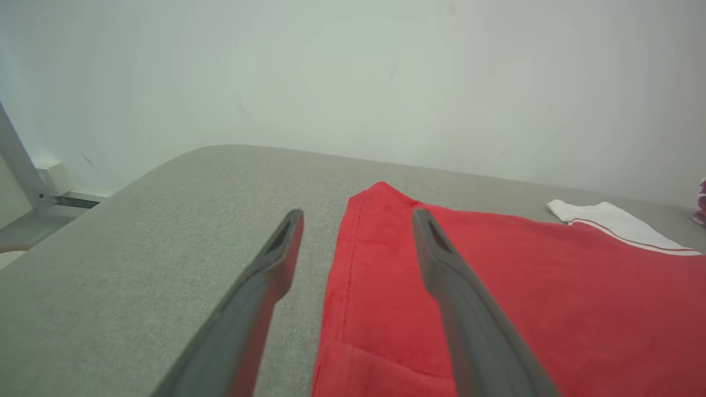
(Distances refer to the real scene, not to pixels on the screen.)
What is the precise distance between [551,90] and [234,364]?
0.678 meters

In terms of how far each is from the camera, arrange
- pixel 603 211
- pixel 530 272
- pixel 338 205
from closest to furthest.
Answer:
pixel 530 272, pixel 338 205, pixel 603 211

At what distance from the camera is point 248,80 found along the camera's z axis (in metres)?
0.551

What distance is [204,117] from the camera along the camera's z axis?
595mm

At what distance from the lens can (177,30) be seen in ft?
1.674

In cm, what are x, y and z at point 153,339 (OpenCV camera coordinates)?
(-13.5, 8.6, 17.0)

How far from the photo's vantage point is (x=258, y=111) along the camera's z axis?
0.583 meters

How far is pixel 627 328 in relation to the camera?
0.204 m

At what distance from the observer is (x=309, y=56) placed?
52.2 centimetres

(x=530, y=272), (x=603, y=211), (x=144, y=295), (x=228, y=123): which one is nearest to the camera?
(x=144, y=295)

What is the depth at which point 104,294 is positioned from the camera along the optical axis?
192mm

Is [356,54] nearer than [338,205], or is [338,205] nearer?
[338,205]

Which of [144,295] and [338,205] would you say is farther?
[338,205]

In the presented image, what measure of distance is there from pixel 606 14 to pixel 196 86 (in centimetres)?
80.7

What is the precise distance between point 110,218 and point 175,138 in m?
0.437

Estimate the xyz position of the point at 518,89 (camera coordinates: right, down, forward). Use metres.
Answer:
(0.326, -0.243, 0.521)

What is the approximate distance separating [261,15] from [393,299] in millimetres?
566

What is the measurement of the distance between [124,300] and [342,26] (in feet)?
1.755

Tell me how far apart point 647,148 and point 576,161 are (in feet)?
0.497

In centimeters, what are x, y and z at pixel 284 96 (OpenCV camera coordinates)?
(-15.2, -24.5, 56.3)

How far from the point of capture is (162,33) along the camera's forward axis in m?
0.514

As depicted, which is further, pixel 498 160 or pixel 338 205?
pixel 498 160

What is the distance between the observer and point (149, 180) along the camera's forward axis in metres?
0.337
